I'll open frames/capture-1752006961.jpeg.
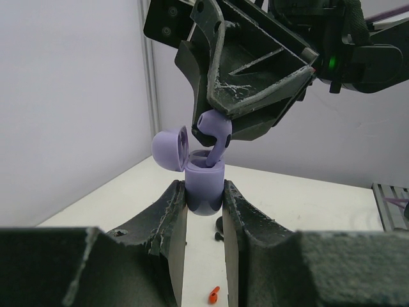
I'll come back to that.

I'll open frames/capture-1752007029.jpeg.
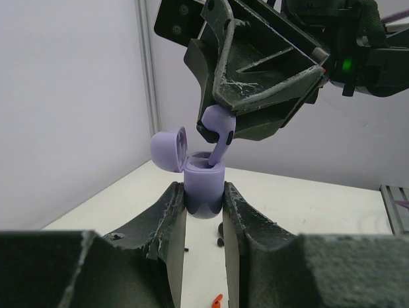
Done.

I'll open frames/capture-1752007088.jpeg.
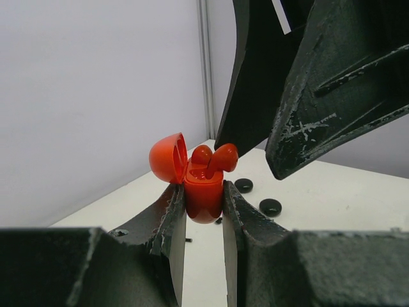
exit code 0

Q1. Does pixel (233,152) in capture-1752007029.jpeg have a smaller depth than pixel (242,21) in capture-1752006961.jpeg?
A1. no

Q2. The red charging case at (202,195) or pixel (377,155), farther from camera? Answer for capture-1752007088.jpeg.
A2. pixel (377,155)

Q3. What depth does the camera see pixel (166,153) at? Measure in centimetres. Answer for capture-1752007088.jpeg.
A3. 12

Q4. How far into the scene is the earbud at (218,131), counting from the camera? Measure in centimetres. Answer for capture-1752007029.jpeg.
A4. 12

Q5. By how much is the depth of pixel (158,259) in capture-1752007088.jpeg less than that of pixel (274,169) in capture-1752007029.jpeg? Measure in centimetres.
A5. 75

